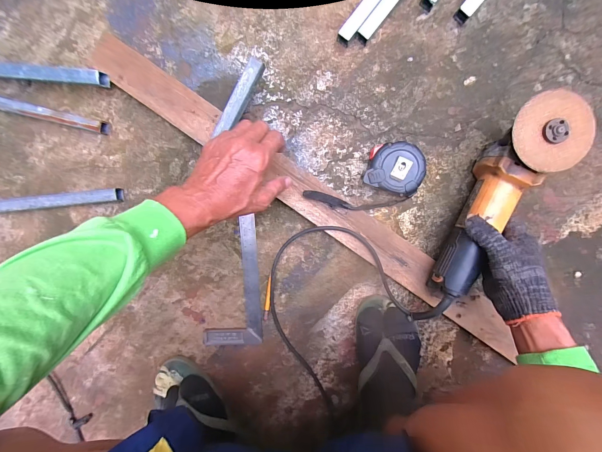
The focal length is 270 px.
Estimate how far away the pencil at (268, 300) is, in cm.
47.1
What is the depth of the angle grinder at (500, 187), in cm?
39.0
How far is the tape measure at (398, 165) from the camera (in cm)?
42.3
